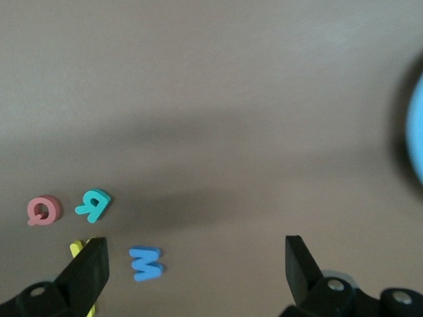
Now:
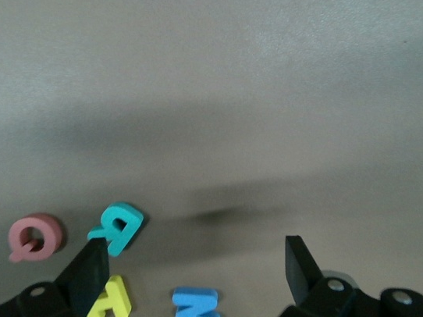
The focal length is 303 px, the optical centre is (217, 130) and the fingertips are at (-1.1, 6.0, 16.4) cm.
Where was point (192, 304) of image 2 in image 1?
[142, 256]
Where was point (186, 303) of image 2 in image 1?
[138, 255]
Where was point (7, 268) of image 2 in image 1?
[26, 229]
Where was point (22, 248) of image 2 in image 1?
[35, 217]
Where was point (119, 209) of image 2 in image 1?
[94, 192]
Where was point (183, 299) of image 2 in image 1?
[137, 253]
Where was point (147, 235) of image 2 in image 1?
[114, 209]
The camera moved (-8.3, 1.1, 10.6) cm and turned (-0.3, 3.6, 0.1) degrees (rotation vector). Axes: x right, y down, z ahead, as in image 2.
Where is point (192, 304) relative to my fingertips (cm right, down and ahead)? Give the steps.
Match in image 1: (142, 256)
Lens distortion: small
Without the rotation = (142, 256) rotated by (0.3, -3.6, -0.1) degrees = (122, 257)
Parallax in x = 122 - 192 = -70 px
Pixels from centre = 122 - 217 = -95 px
Depth = (focal length * move right - pixels from centre * move ahead) / parallax = (303 * (-8.3) - (-95) * 10.6) / (-70) = (-2514.9 - (-1007)) / (-70) = -1507.9 / (-70) = 21.5 cm
Right of the camera = (x - centre x) * depth / focal length = (192 - 217) * 21.5 / 303 = -1.8 cm
Down from the camera = (y - centre y) * depth / focal length = (304 - 130) * 21.5 / 303 = 12.3 cm
Offset = (right, down, depth) - fingertips = (-1.8, 12.3, 21.5) - (-1.1, 6.0, 16.4) = (-0.7, 6.3, 5.1) cm
Between the fingers? no
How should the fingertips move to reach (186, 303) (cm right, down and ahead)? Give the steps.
Match in image 1: (138, 255)
Lens distortion: small
Without the rotation = (138, 255) rotated by (0.3, -3.6, -0.1) degrees = (118, 256)
Parallax in x = 118 - 186 = -68 px
Pixels from centre = 118 - 217 = -99 px
Depth = (focal length * move right - pixels from centre * move ahead) / parallax = (303 * (-8.3) - (-99) * 10.6) / (-68) = (-2514.9 - (-1049.4)) / (-68) = -1465.5 / (-68) = 21.6 cm
Right of the camera = (x - centre x) * depth / focal length = (186 - 217) * 21.6 / 303 = -2.2 cm
Down from the camera = (y - centre y) * depth / focal length = (303 - 130) * 21.6 / 303 = 12.3 cm
Offset = (right, down, depth) - fingertips = (-2.2, 12.3, 21.6) - (-1.1, 6.0, 16.4) = (-1.1, 6.3, 5.2) cm
Between the fingers? no
